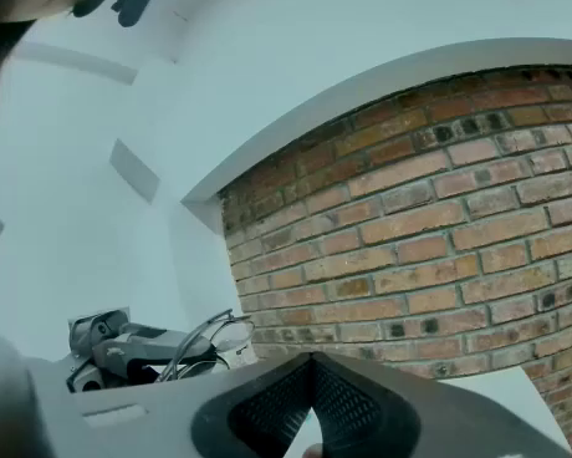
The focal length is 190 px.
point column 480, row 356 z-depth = 0.22m
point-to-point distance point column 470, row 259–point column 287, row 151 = 0.55m
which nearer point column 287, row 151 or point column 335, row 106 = point column 335, row 106
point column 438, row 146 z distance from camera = 0.33m
